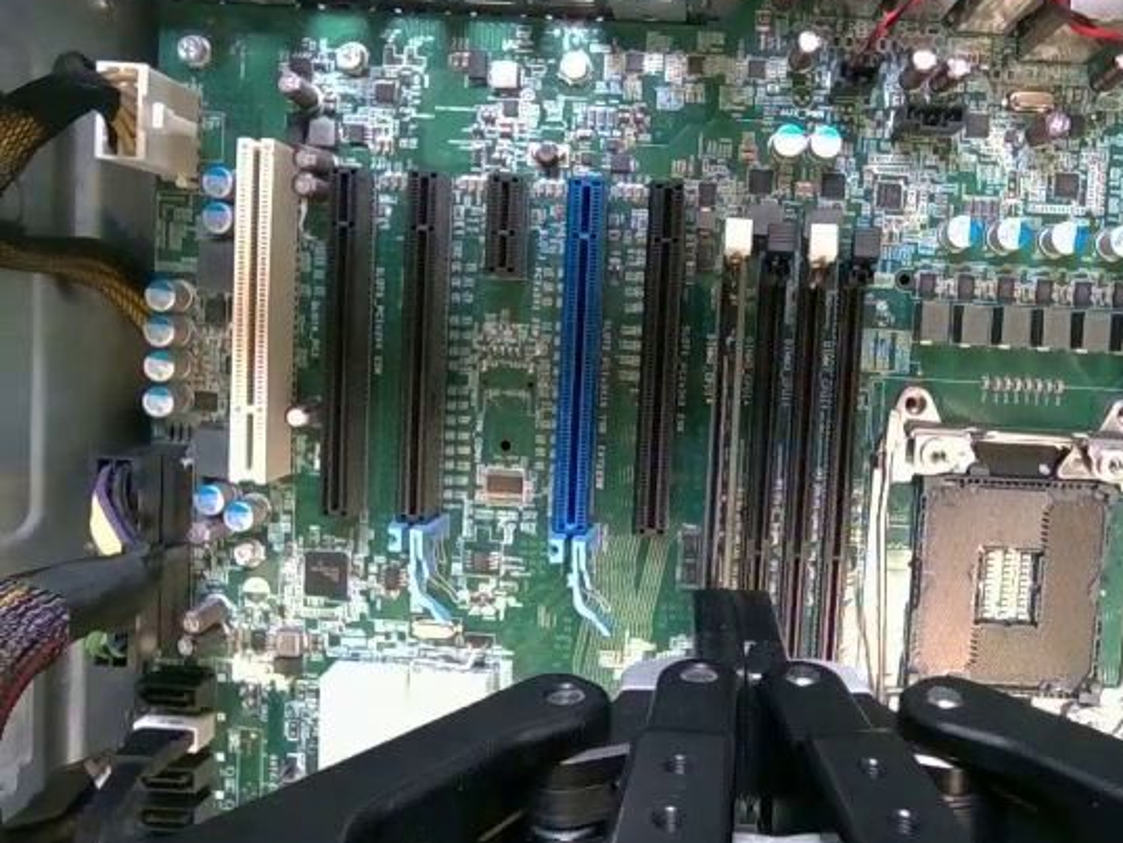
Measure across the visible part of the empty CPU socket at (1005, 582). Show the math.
Physical size ≈ 4.7 cm
Endpoints: (921, 575), (1096, 591)
Size in pixels = √((1096 − 921)² + (591 − 575)²) = 176 px
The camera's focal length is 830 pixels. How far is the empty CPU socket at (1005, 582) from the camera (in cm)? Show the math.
Depth = focal length × physical size ÷ size in pixels = 830 × 4.7 ÷ 176 = 22.2 cm
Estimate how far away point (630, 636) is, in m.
0.222
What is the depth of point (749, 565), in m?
0.218
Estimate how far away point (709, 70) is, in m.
0.213
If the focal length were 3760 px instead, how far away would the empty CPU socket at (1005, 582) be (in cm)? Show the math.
Depth = focal length × physical size ÷ size in pixels = 3760 × 4.7 ÷ 176 = 100.4 cm
